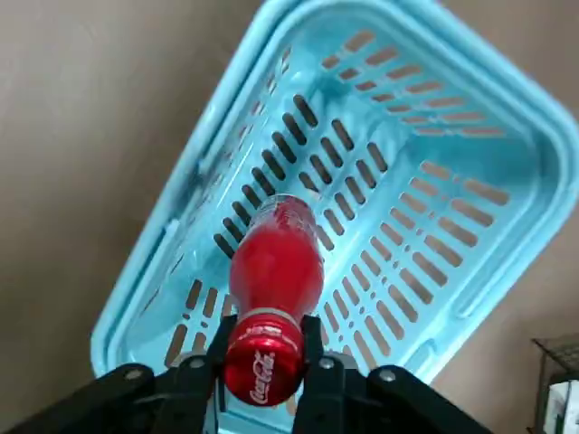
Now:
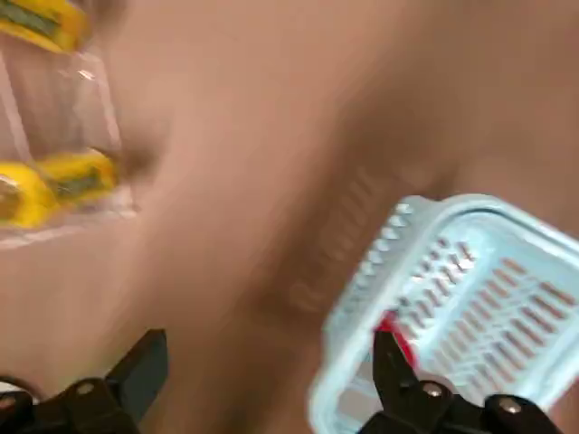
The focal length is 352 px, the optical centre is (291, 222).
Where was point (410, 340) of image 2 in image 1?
hidden
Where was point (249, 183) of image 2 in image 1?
[58, 26]
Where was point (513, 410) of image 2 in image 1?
on the gripper
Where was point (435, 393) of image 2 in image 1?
on the gripper
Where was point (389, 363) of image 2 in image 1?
on the gripper
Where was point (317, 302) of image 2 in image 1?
hidden
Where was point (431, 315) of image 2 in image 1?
[333, 245]
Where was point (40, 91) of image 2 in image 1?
out of view
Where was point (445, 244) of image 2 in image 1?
[351, 145]
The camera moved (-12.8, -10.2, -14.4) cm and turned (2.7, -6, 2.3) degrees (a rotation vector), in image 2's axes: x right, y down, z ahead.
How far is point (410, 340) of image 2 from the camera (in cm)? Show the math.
In image 1: hidden, so can't triangulate
Depth ≈ 56.4 cm
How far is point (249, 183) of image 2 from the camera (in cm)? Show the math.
In image 1: (58, 26)
Lens distortion: small
Without the rotation = (58, 26) rotated by (-2.7, 6, -2.3) degrees = (106, 66)
Shift in x = 106 - 249 = -143 px
Pixels from centre = 106 - 291 = -185 px
Depth = (focal length * move right - pixels from centre * move ahead) / shift = (352 * (-12.8) - (-185) * (-14.4)) / (-143) = (-4505.6 - 2664) / (-143) = -7169.6 / (-143) = 50.1 cm
